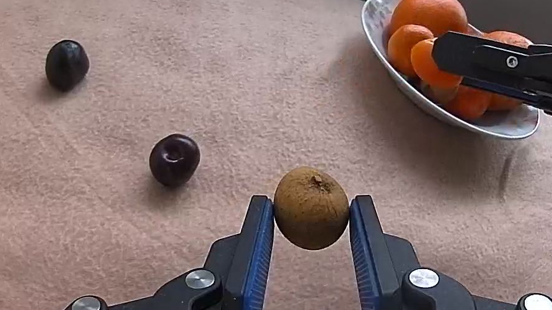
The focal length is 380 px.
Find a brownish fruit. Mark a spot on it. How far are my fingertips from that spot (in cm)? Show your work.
Where the fingertips would meet: pixel (310, 208), depth ~ 13.1 cm
Brownish fruit: pixel (310, 201), depth ~ 11.2 cm
Forward = object depth - fingertip depth = 11.2 - 13.1 = -1.9 cm
Right of the fingertips ~ 0.0 cm
Down from the fingertips ~ -0.7 cm
Distance = sqrt(forward**2 + right**2 + down**2) = sqrt((-1.9)**2 + 0.0**2 + (-0.7)**2) = 2.0 cm
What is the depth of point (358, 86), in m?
0.276
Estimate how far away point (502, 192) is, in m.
0.248
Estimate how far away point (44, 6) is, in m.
0.218
